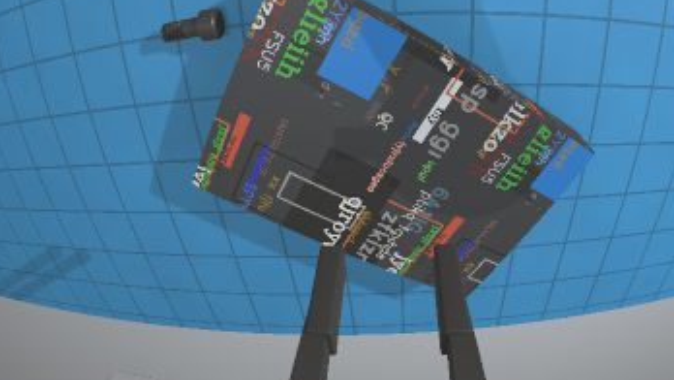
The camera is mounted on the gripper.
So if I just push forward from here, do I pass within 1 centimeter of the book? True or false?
false
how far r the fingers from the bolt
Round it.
18 centimeters
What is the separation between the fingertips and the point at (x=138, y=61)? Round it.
22 centimeters
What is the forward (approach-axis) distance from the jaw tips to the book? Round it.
11 centimeters
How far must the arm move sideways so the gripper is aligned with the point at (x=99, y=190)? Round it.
left by 24 centimeters
